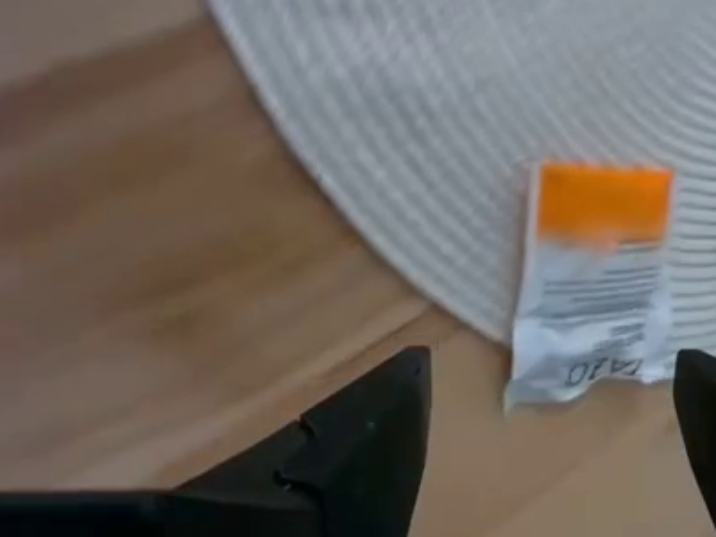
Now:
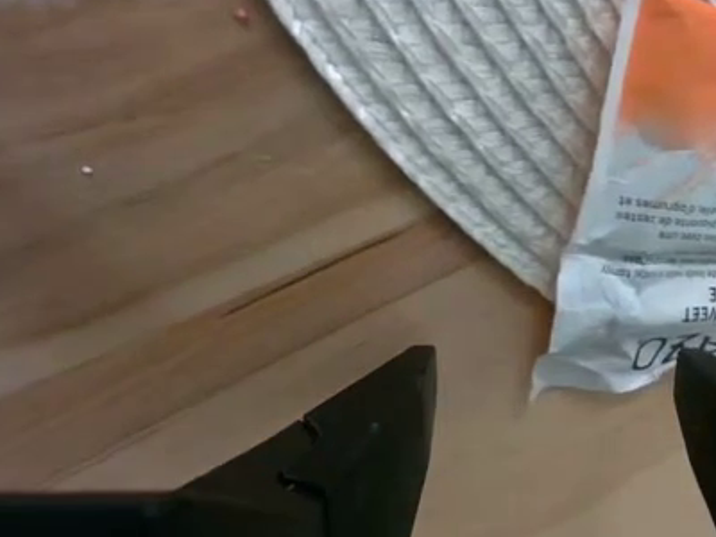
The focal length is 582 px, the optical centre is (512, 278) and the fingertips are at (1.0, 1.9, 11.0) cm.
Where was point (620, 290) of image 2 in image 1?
[553, 336]
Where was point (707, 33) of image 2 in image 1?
[582, 183]
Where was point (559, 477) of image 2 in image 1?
[530, 464]
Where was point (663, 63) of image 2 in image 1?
[558, 205]
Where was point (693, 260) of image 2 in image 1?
[597, 312]
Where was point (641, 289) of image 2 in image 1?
[566, 334]
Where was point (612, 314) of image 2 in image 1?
[550, 352]
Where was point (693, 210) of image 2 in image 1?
[591, 283]
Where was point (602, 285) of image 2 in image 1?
[541, 335]
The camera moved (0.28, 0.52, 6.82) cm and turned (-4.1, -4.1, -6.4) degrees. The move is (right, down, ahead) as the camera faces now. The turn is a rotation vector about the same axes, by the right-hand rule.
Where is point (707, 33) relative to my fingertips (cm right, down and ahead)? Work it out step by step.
In image 1: (582, 183)
Lens distortion: small
Without the rotation = (582, 183) rotated by (4.1, 4.1, 6.4) degrees = (639, 149)
Parallax in y = 149 − 33 = 116 px
Pixels from centre = 149 − 278 = -129 px
Depth = (focal length × move down − pixels from centre × move ahead) / parallax = (582 × 0.52 − (-129) × 6.82) / 116 = (302.64 − (-879.78)) / 116 = 1182.42 / 116 = 10.2 cm
Right of the camera = (x − centre x) × depth / focal length = (707 − 512) × 10.2 / 582 = 3.4 cm
Down from the camera = (y − centre y) × depth / focal length = (33 − 278) × 10.2 / 582 = -4.3 cm
Offset = (right, down, depth) − fingertips = (3.4, -4.3, 10.2) − (1.0, 1.9, 11.0) = (2.4, -6.2, -0.8) cm
Between the fingers? no
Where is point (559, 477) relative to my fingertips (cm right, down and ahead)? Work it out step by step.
In image 1: (530, 464)
Lens distortion: small
Without the rotation = (530, 464) rotated by (4.1, 4.1, 6.4) degrees = (553, 423)
Parallax in y = 423 − 477 = -54 px
Pixels from centre = 423 − 278 = 145 px
Depth = (focal length × move down − pixels from centre × move ahead) / parallax = (582 × 0.52 − 145 × 6.82) / (-54) = (302.64 − 988.9) / (-54) = -686.26 / (-54) = 12.7 cm
Right of the camera = (x − centre x) × depth / focal length = (559 − 512) × 12.7 / 582 = 1.0 cm
Down from the camera = (y − centre y) × depth / focal length = (477 − 278) × 12.7 / 582 = 4.3 cm
Offset = (right, down, depth) − fingertips = (1.0, 4.3, 12.7) − (1.0, 1.9, 11.0) = (0.0, 2.4, 1.7) cm
Between the fingers? no
